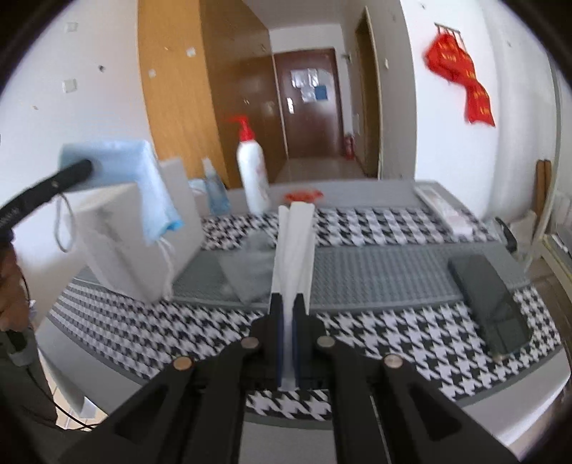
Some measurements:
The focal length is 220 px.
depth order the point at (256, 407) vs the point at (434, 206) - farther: the point at (434, 206)
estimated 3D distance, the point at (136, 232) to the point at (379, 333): 303 mm
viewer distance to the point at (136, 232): 229 mm
